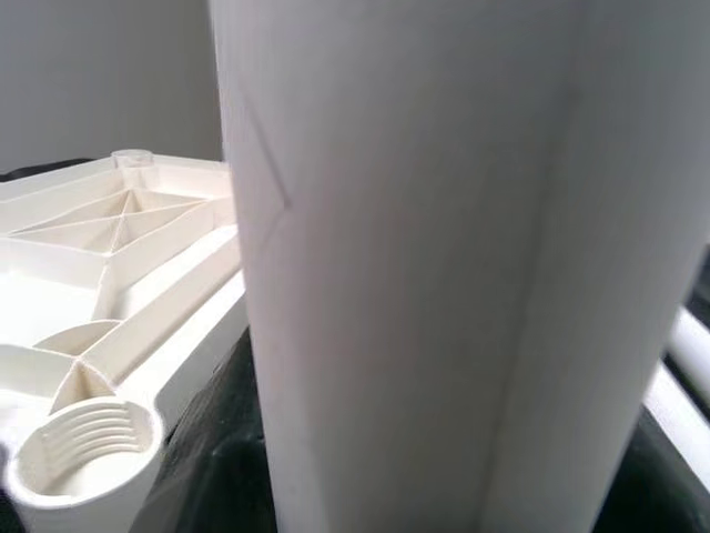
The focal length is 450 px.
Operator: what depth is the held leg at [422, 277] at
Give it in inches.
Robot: 1.9 in.
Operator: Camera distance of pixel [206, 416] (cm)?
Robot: 6.2 cm.
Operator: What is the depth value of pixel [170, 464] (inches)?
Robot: 2.3 in.
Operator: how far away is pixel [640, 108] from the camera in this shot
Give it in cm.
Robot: 4.3 cm.
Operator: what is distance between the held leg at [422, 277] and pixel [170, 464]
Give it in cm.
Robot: 4.3 cm.
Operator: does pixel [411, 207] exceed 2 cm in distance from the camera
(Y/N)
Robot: Y.
